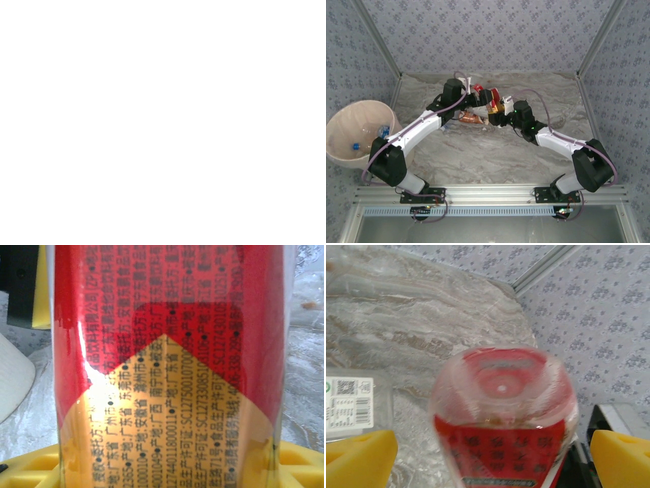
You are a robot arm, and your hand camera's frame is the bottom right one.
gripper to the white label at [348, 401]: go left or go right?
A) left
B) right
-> A
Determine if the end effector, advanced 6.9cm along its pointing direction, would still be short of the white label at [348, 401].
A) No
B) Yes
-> B
